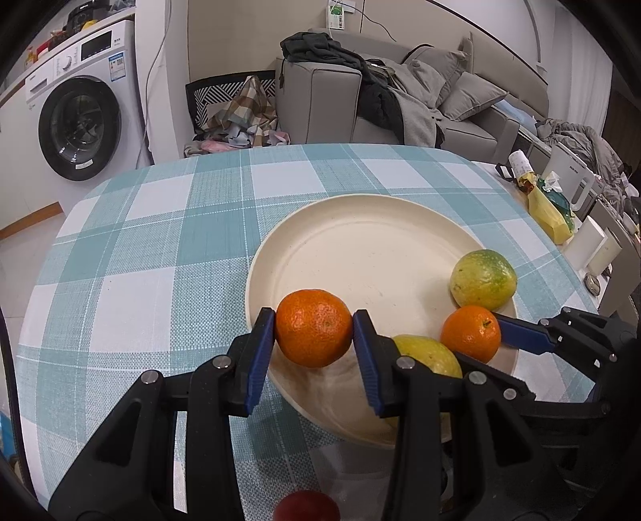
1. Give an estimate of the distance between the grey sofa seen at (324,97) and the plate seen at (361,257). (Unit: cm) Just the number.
73.2
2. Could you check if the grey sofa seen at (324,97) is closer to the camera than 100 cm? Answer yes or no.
yes
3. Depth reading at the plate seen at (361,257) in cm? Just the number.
19.1
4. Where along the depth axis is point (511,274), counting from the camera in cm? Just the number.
13.3
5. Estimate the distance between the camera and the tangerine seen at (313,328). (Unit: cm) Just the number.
10.6
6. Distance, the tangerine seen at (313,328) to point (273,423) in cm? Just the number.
6.4
